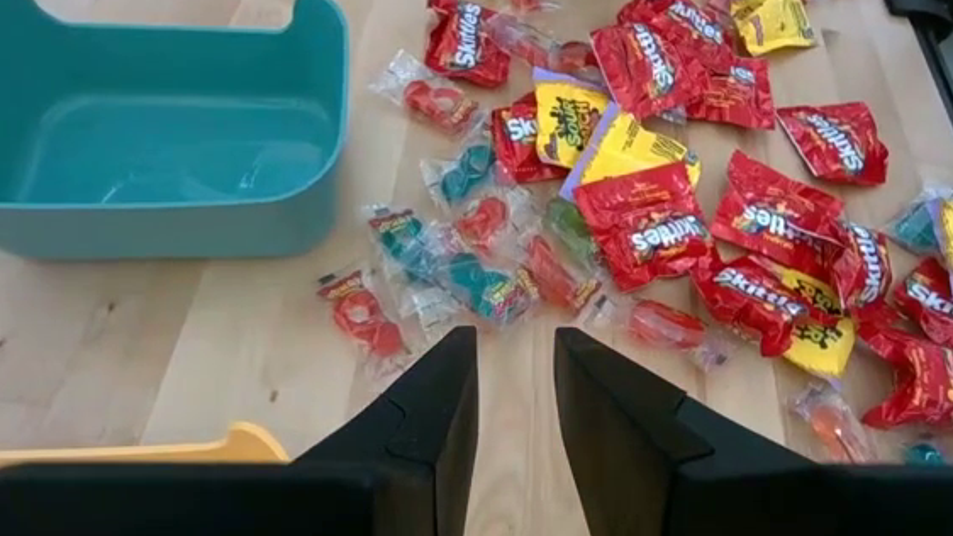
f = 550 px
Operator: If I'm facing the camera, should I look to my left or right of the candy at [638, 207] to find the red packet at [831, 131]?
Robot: left
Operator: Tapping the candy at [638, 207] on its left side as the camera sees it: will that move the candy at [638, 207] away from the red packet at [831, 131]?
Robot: no
